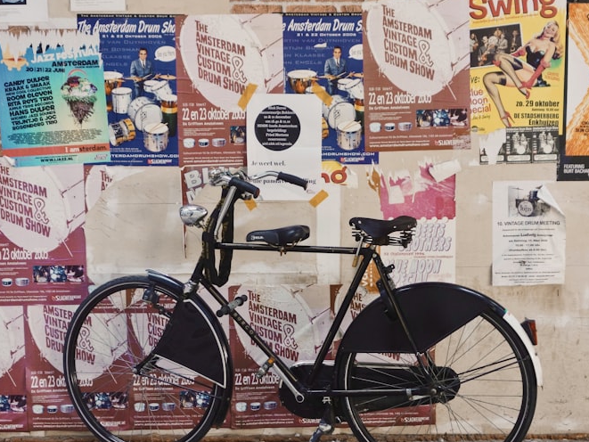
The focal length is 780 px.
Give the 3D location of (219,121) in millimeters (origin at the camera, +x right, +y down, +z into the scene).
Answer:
(-389, -517, 4090)

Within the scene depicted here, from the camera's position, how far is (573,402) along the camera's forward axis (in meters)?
4.17

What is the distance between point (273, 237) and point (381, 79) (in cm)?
106

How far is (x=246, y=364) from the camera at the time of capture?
4.20 metres

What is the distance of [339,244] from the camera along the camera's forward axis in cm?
413

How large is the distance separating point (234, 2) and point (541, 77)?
1.63 m

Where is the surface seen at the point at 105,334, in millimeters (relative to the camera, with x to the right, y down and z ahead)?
(-1010, 608, 4206)

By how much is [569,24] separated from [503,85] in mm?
460

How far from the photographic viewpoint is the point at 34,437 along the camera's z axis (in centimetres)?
424

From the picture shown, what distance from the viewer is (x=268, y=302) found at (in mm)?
4152

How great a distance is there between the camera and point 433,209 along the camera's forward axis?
4.11 meters

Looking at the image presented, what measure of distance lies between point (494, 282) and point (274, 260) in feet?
3.84

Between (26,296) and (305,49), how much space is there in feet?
6.44

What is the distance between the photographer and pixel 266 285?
4.14 m

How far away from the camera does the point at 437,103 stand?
408cm

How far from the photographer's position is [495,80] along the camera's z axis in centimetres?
406

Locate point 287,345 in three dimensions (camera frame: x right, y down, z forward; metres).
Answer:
(-0.04, 0.67, 4.19)

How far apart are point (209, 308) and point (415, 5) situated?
1872 mm
